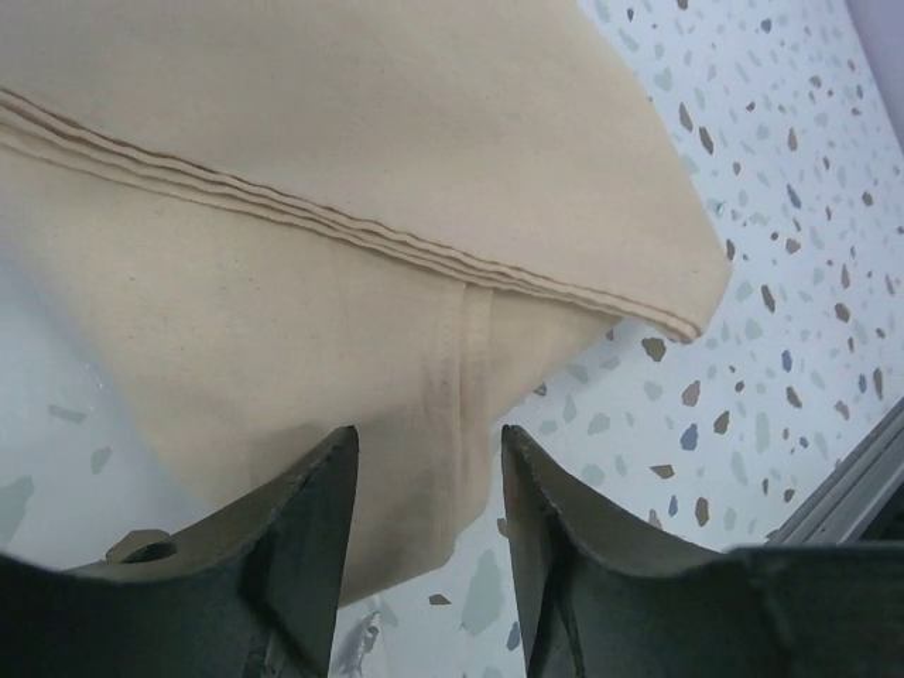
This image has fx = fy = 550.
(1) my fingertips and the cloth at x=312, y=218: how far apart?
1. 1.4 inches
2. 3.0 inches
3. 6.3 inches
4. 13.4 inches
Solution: 2
